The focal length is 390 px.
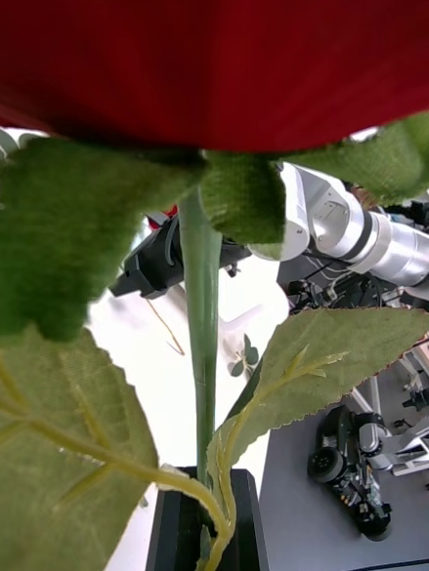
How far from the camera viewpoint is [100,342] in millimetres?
513

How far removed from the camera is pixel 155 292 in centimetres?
47.0

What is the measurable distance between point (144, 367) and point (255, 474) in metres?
0.263

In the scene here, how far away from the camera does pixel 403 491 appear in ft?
9.768

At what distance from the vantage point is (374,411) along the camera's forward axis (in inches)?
110.40

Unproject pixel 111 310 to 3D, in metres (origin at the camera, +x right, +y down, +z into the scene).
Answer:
(-0.150, 0.037, 0.559)

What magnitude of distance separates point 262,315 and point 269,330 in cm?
3.9

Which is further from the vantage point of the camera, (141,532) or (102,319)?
(102,319)

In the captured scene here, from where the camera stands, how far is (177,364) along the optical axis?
1.996 ft

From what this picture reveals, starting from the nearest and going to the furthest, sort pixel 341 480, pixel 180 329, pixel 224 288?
pixel 180 329
pixel 224 288
pixel 341 480

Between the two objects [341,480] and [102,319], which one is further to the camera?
[341,480]

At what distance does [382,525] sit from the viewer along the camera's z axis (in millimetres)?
2157

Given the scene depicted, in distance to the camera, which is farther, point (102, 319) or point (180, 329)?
point (180, 329)

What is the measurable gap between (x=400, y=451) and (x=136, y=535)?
7.180ft

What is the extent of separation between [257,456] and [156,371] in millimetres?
241

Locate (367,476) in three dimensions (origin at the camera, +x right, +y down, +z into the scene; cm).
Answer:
(90.0, 112.7, 223.3)

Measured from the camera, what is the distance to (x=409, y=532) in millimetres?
2707

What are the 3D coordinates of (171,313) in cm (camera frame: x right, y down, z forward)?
(-7.4, 4.9, 66.3)

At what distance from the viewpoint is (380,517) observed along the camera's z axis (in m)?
2.152

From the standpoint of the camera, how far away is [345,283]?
1049mm

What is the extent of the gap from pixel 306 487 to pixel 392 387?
162.5 cm

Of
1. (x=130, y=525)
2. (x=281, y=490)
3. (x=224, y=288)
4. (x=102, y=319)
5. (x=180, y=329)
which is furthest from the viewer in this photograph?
(x=281, y=490)

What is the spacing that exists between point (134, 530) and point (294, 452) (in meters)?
1.934
